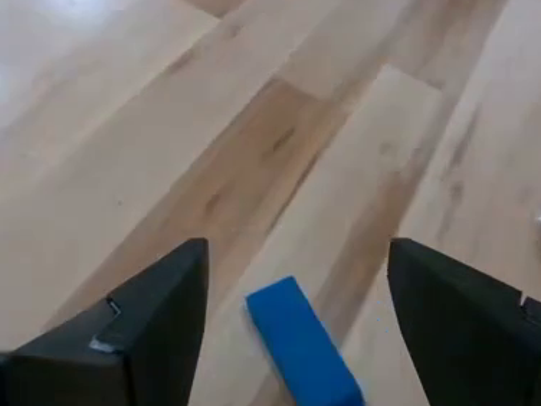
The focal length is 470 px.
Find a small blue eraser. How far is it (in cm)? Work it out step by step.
Pixel: (317, 376)
Endpoints: (278, 369), (329, 340)
Size in pixels = √((329 − 278)² + (369 − 340)²) = 59 px
True size ≈ 2.0 cm
Distance = focal length × true size ÷ size in pixels = 470 × 2.0 ÷ 59 = 15.9 cm
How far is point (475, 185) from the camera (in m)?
0.223
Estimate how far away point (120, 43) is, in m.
0.241
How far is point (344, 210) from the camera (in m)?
0.205
